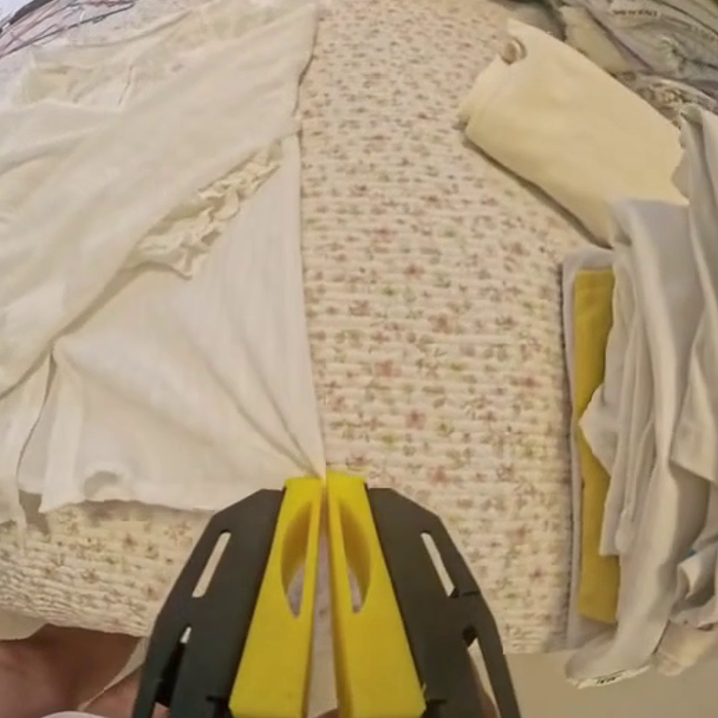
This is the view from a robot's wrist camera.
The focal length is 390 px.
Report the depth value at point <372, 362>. Around 32.9 centimeters.
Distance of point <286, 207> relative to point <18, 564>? It's about 46.2 centimeters.
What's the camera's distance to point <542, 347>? I'd estimate 33.7 centimeters.
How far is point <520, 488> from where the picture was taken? 30.4 centimeters.
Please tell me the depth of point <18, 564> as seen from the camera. I'd estimate 27.0 centimeters.
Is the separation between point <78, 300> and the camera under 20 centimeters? no
